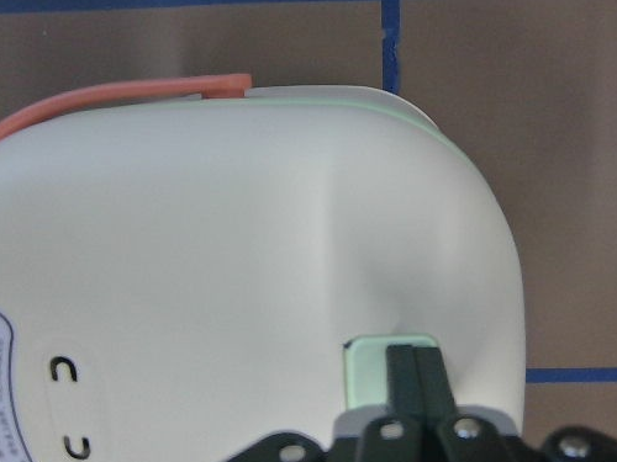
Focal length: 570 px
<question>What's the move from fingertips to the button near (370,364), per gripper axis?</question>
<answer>It needs 1.2 cm left, 0.5 cm up and 0.2 cm forward.</answer>
